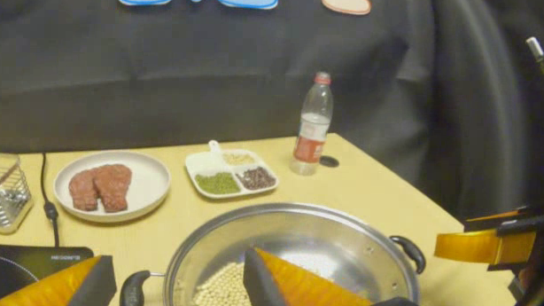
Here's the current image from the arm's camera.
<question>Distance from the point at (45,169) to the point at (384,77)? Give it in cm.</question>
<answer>about 103.4 centimetres</answer>
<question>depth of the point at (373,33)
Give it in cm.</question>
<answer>about 77.9 centimetres</answer>
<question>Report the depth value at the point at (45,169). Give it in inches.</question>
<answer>about 17.9 inches</answer>
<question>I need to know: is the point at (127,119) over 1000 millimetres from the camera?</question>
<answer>no</answer>
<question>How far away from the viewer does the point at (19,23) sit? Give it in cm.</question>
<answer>about 33.0 centimetres</answer>
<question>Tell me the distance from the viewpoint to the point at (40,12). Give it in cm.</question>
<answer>about 34.7 centimetres</answer>
